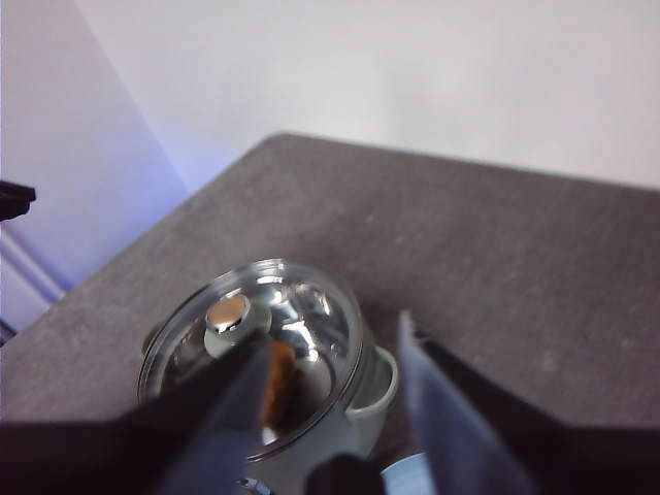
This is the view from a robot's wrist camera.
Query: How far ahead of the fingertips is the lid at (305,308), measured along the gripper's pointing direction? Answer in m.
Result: About 0.378 meters.
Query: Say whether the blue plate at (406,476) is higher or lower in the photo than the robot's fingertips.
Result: Lower.
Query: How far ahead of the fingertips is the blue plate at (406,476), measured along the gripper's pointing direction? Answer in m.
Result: About 0.231 meters.
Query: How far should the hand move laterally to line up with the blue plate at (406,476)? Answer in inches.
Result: 2.7 inches right.
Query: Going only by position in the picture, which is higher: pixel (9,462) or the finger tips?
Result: The finger tips.
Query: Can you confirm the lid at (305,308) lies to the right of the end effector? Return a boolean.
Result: False
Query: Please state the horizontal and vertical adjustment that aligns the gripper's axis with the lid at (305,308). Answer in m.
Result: 0.038 meters left, 0.200 meters down.
